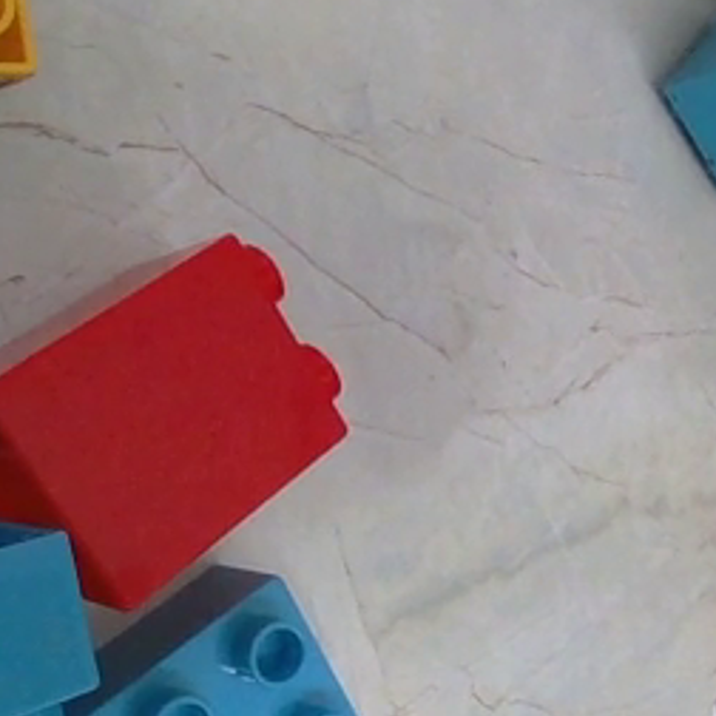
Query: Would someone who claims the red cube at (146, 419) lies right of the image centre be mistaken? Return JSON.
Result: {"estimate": "yes"}
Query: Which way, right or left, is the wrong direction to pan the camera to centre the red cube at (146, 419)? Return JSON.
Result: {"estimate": "right"}
